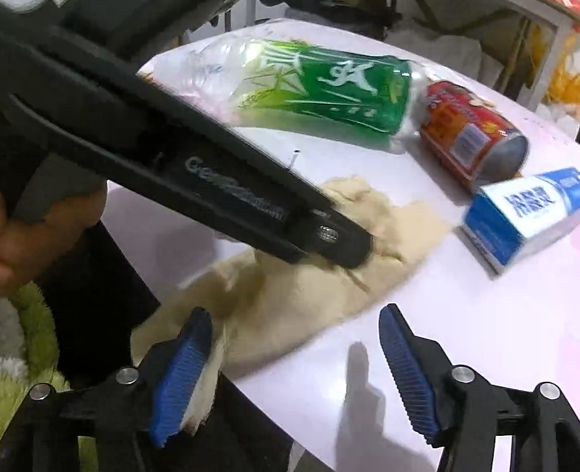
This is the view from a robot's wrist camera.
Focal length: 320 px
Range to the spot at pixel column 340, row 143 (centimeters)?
28.4 cm
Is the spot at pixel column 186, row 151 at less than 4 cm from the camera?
no
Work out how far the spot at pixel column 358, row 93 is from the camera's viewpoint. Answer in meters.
0.241 m
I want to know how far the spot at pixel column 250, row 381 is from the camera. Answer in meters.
0.144 m
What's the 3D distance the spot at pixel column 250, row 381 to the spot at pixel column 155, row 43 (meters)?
0.146 m
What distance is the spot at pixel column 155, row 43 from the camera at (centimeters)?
6.9 cm
